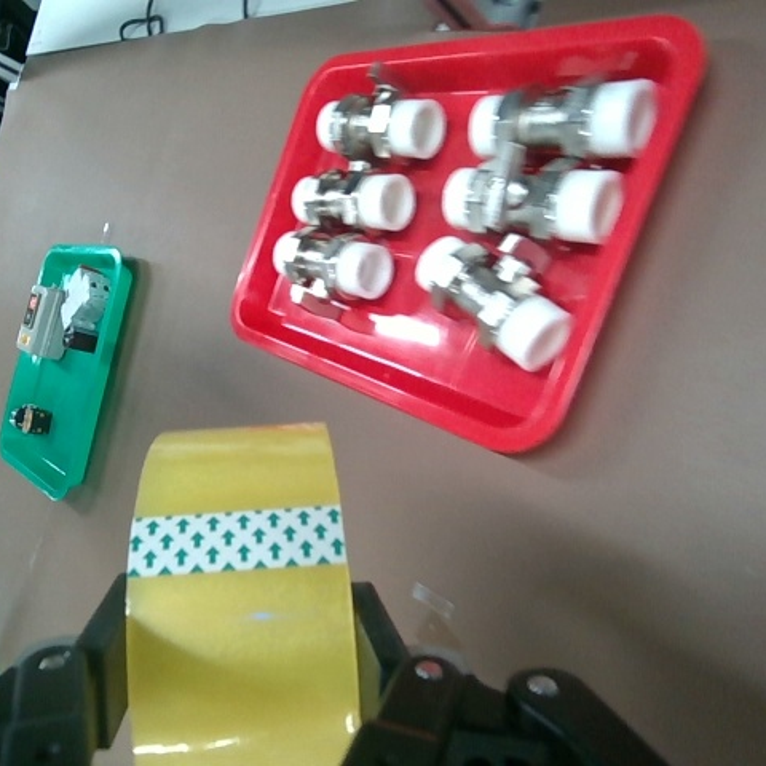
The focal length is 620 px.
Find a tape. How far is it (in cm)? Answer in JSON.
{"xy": [241, 639], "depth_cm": 14.2}
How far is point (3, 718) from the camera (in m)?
0.100
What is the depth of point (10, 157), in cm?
126.6
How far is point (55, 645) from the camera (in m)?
0.121
